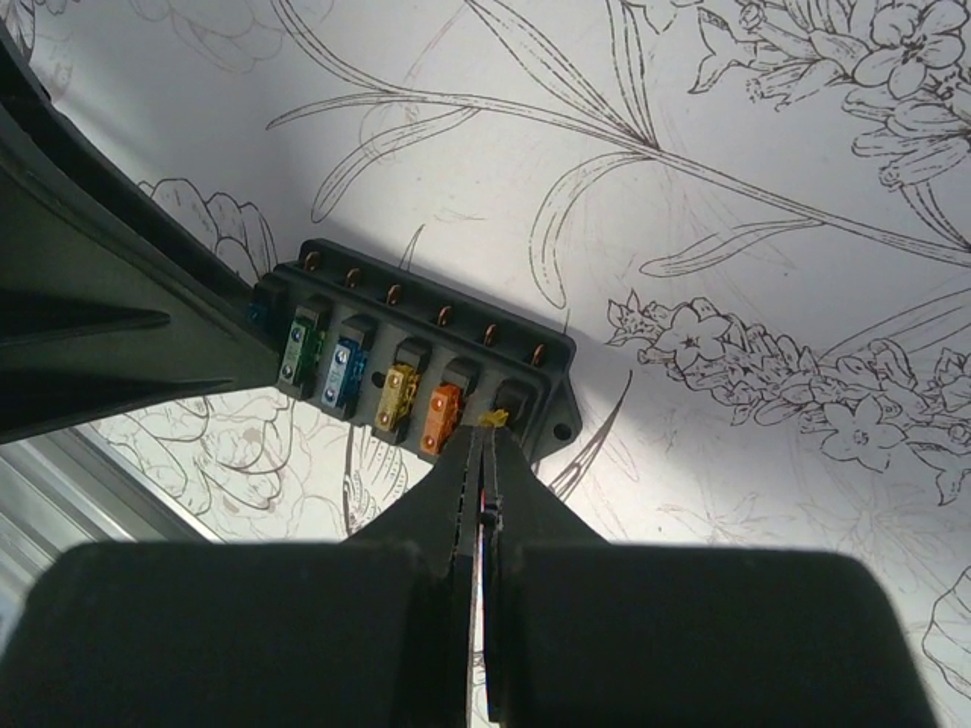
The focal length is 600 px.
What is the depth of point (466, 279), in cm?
18.7
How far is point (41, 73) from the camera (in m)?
0.220
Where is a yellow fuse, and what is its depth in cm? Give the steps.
Location: (399, 390)
Opposite edges: (388, 432), (405, 364)
Apparent span = sqrt((405 - 388)**2 + (432 - 364)**2) = 70 px
Physical span ~ 2.0 cm
Depth = focal length * physical span / apparent span = 600 * 2.0 / 70 = 17.1 cm
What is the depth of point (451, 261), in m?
0.187
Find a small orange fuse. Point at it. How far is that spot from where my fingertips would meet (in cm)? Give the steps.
Where the fingertips would meet: at (467, 439), depth ~ 14.9 cm
Small orange fuse: at (446, 398), depth ~ 16.2 cm
Forward = object depth - fingertip depth = 16.2 - 14.9 = 1.3 cm
Right of the fingertips ~ -0.6 cm
Down from the fingertips ~ -1.0 cm
Distance = sqrt(forward**2 + right**2 + down**2) = sqrt(1.3**2 + (-0.6)**2 + (-1.0)**2) = 1.7 cm
